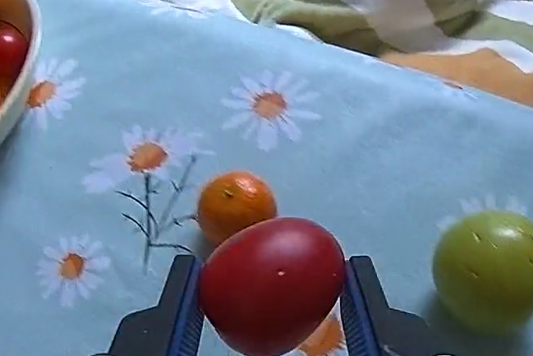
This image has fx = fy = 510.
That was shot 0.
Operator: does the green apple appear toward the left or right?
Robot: Right
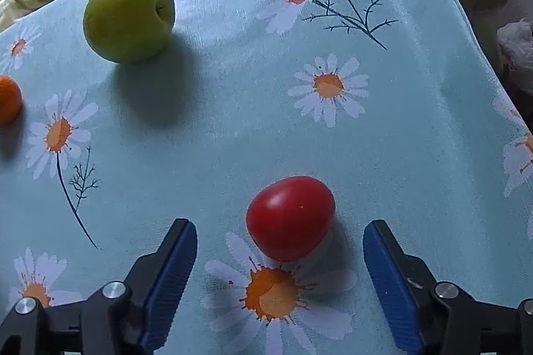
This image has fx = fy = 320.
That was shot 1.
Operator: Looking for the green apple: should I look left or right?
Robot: Left
